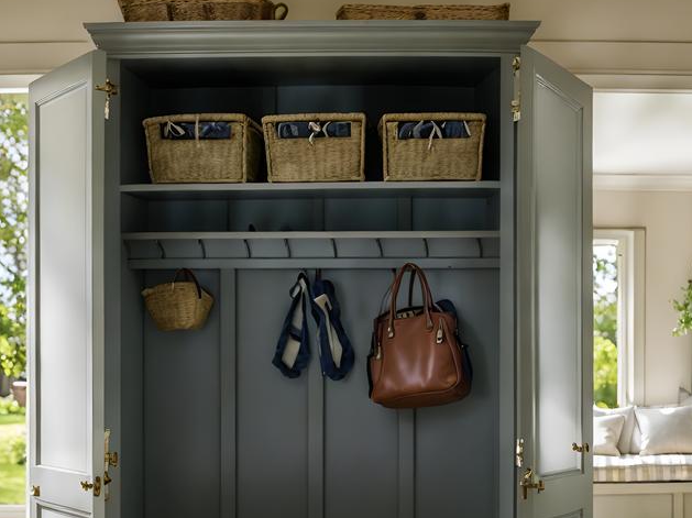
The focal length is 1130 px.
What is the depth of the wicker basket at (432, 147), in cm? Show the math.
Edge pixels: (381, 147), (484, 146)
Physical span ≈ 33.8 cm
Apparent span = √((484 - 381)² + (147 - 146)²) = 103 px
Depth = focal length × physical span / apparent span = 1130 × 33.8 / 103 = 370.8 cm
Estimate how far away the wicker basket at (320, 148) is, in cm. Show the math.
Edge pixels: (264, 148), (365, 148)
Physical span ≈ 33.7 cm
Apparent span = 365 - 264 = 101 px
Depth = focal length × physical span / apparent span = 1130 × 33.7 / 101 = 377.0 cm
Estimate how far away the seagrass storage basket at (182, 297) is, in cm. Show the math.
Edge pixels: (142, 297), (214, 298)
Physical span ≈ 25.2 cm
Apparent span = √((214 - 142)² + (298 - 297)²) = 72 px
Depth = focal length × physical span / apparent span = 1130 × 25.2 / 72 = 395.5 cm
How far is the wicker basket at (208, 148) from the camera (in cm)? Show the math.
Edge pixels: (146, 148), (259, 148)
Physical span ≈ 37.6 cm
Apparent span = 259 - 146 = 113 px
Depth = focal length × physical span / apparent span = 1130 × 37.6 / 113 = 376.0 cm
